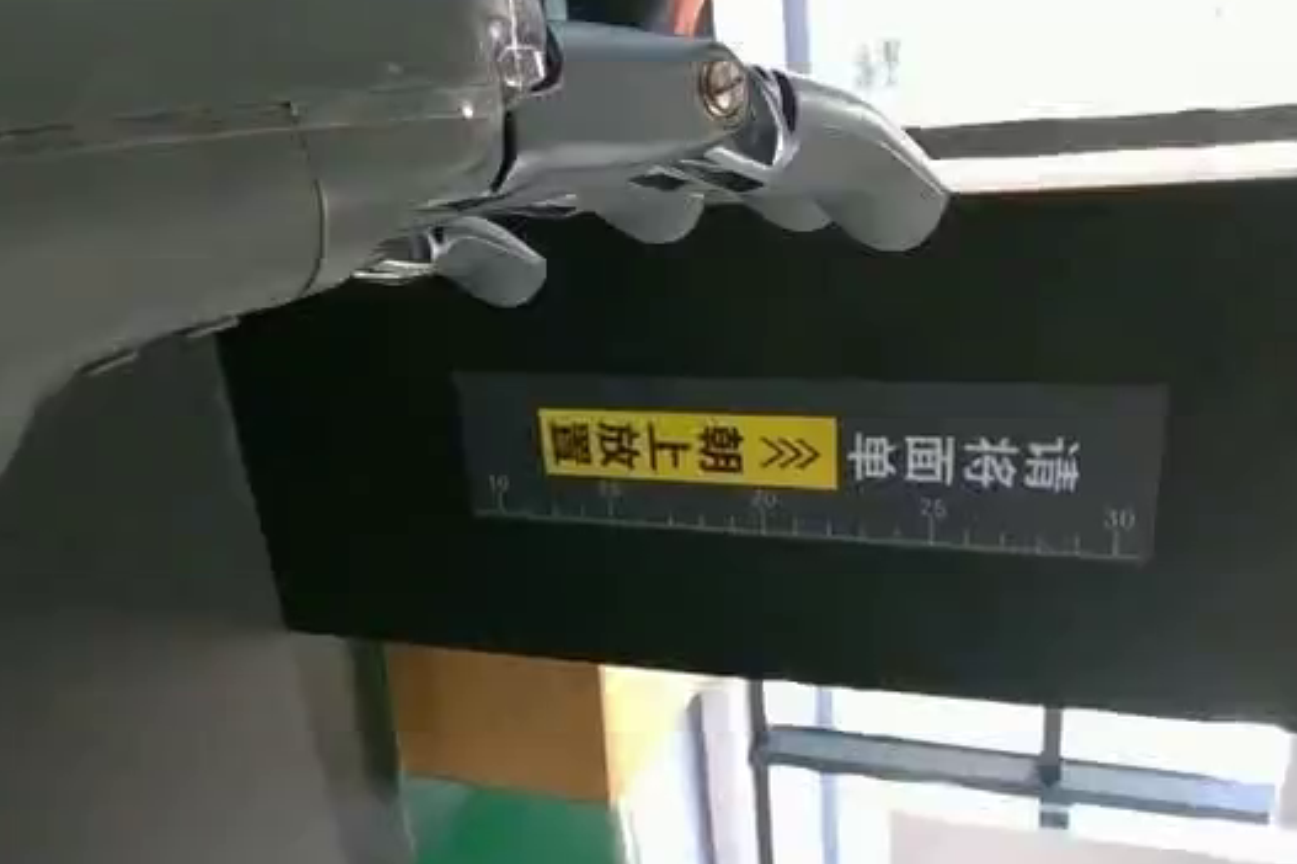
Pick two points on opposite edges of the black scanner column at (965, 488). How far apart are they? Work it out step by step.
Physical size ≈ 12.3 cm
Edges: (965, 198), (965, 692)
Size in pixels = 692 − 198 = 494 px
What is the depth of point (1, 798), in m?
0.250
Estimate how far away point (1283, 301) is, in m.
0.216
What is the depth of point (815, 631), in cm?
28.2
